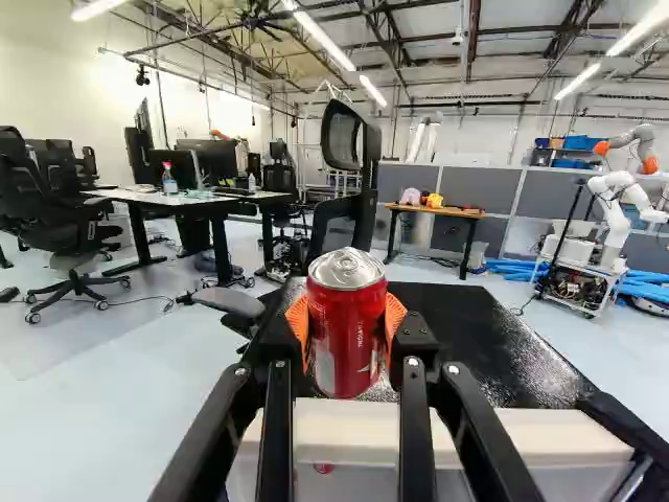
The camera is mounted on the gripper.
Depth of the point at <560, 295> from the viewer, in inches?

87.0 inches

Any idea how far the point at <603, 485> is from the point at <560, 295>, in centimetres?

254.2 centimetres

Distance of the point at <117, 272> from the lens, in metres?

2.477 metres

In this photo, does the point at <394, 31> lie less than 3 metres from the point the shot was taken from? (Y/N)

N

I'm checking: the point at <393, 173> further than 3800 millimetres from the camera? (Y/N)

N

